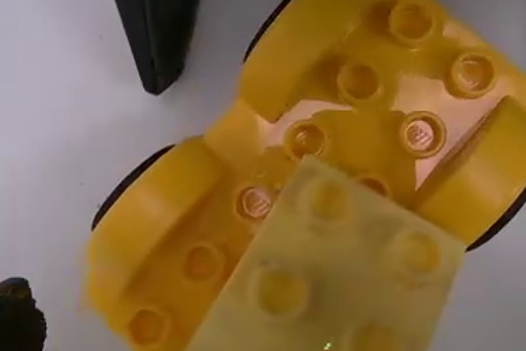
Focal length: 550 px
In photo terms, if a rope tied to the yellow build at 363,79 is pulled rightwards, does the yellow build move toward the centre or away from the centre? Answer: away from the centre
After rotating the image 180 degrees, would the yellow block at 307,350 be shown lower than the yellow build? Answer: no
If the camera swivels sideways, in which direction, right or left, does the yellow build get centred before it is lost? Answer: right
